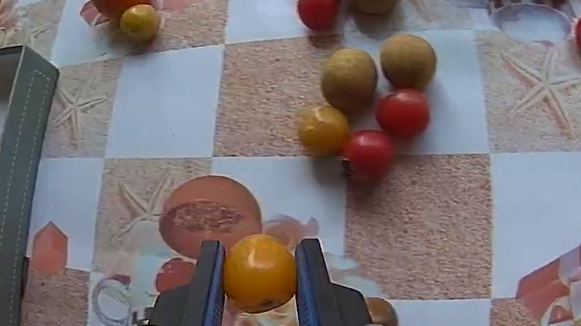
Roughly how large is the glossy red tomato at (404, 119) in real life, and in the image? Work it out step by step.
True size ~ 2.0 cm
Edges: (394, 90), (410, 136)
Size in pixels = sqrt((410 - 394)**2 + (136 - 90)**2) = 49 px
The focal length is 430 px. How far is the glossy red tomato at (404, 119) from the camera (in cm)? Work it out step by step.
Distance from the camera = focal length * true size / size in pixels = 430 * 2.0 / 49 = 17.6 cm
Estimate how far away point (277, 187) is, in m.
0.199
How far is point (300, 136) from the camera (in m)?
0.185
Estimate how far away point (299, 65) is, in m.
0.213
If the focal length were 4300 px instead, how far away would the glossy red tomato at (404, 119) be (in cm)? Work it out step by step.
Distance from the camera = focal length * true size / size in pixels = 4300 * 2.0 / 49 = 175.5 cm
